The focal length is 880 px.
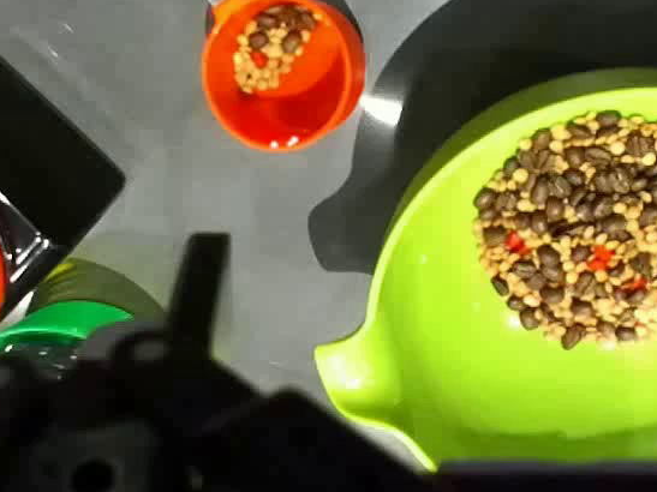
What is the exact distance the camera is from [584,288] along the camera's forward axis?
38.8cm

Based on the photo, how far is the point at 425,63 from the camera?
0.372 meters

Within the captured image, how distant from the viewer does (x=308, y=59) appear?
0.368 metres

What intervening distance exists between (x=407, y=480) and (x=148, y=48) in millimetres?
330

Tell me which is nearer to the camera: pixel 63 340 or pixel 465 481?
pixel 465 481

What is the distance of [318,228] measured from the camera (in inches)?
16.24

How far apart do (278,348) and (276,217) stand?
7.1 centimetres

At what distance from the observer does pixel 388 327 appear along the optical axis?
1.150 feet

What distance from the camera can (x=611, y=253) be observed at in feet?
1.246

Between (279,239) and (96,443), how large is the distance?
306mm

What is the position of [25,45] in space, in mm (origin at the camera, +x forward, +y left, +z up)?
(392, 138, 92)

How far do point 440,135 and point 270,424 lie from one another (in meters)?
0.305

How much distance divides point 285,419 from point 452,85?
0.300 m

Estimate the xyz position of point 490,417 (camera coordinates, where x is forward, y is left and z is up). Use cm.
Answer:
(38.9, -7.0, -7.3)

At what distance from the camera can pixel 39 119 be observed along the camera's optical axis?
393mm

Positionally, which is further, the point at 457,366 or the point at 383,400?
the point at 457,366

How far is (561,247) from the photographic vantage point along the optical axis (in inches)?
15.05

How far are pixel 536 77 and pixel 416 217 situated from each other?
0.082 m

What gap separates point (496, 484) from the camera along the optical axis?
9.5 cm

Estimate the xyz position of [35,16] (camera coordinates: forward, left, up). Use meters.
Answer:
(0.385, 0.131, 0.103)

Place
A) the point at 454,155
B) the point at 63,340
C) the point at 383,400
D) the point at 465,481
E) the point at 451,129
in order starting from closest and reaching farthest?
1. the point at 465,481
2. the point at 454,155
3. the point at 383,400
4. the point at 451,129
5. the point at 63,340

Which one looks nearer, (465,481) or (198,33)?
(465,481)

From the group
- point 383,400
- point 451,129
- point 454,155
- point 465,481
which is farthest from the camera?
point 451,129
